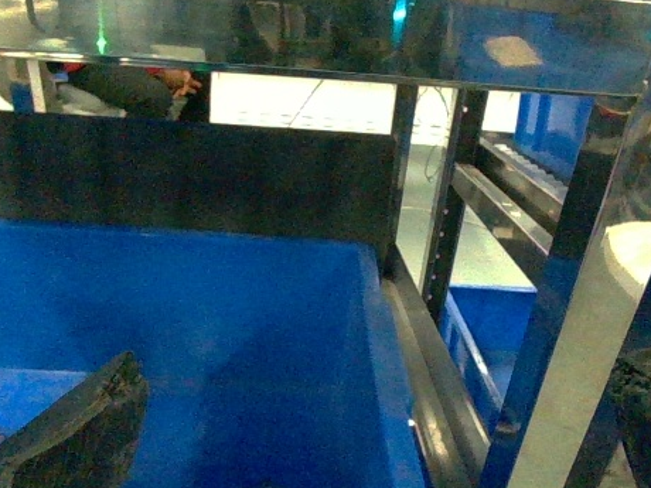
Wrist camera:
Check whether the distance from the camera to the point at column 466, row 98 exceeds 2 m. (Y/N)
N
